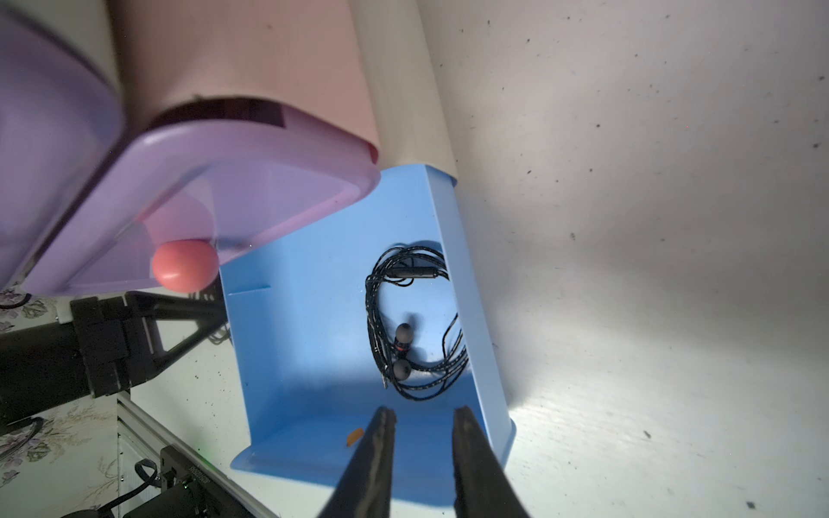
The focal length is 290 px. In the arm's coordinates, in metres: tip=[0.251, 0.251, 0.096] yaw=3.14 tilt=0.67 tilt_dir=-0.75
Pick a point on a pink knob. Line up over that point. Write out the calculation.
Pink knob: pixel (185, 261)
Where the gripper would land: (470, 369)
Gap right in the picture ≈ -0.102 m
Gap up in the picture ≈ 0.048 m
Picture right, in the arm's axes = (cos(yaw), sin(yaw)) = (cos(3.14), sin(3.14)) = (-1.000, 0.002)
Picture up, in the arm's axes = (-sin(yaw), cos(yaw)) = (-0.002, -1.000)
Move = gap right × picture right + gap up × picture up = -0.102 × (-1.000, 0.002) + 0.048 × (-0.002, -1.000) = (0.102, -0.048) m
New position = tip + move = (0.251, 0.251) + (0.102, -0.048) = (0.353, 0.203) m
Distance to move = √(0.102² + (-0.048)²) = 0.113 m
Lined up already (within 0.02 m)? 0.113 ≥ 0.02, so no
